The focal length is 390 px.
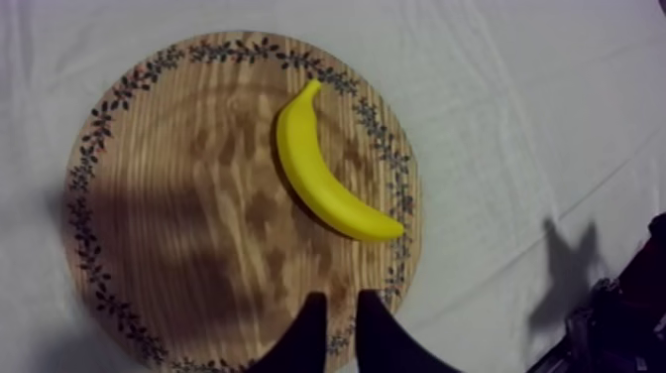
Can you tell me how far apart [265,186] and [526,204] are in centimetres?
28.3

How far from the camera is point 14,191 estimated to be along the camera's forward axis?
0.894 feet

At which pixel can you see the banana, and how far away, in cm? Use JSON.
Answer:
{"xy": [322, 179], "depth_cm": 31.2}

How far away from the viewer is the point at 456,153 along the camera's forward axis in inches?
14.76

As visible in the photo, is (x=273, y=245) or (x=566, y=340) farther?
(x=566, y=340)

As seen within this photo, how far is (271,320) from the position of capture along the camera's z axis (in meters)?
0.322

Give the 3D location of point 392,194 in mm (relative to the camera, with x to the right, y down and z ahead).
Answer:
(54, 4, 345)

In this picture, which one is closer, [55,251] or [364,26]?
[55,251]

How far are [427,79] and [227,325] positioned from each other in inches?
12.10

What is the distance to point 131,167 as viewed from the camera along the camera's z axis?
0.999 ft

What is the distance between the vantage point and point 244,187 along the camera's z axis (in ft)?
1.070

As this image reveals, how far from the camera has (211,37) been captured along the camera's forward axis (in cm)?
33.1

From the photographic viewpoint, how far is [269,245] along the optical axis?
32.6 cm

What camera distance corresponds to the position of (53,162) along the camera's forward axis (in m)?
0.287

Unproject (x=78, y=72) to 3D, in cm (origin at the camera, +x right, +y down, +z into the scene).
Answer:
(-24.7, -11.4, 30.0)

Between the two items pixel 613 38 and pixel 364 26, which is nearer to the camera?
pixel 364 26

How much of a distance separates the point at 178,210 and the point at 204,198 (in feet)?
0.083

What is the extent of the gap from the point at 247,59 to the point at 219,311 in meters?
0.229
